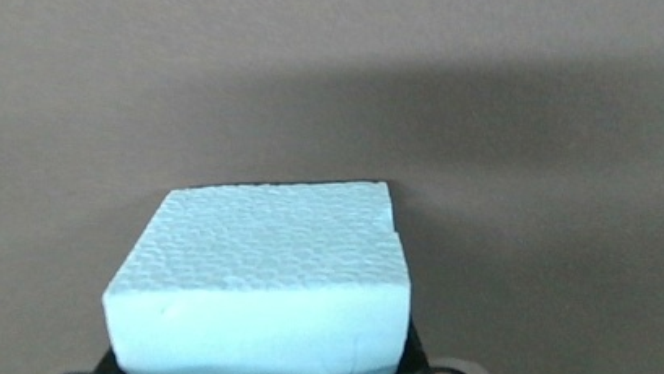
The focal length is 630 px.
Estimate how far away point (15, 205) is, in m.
0.183
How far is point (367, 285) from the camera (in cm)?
12.1
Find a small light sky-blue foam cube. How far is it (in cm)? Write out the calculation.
Location: (257, 304)
Opposite edges: (111, 341), (403, 341)
Size in the image = 403 - 111 = 292 px
Real size ≈ 5.7 cm
Depth = focal length * real size / size in the image = 630 * 5.7 / 292 = 12.3 cm
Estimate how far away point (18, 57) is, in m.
0.174
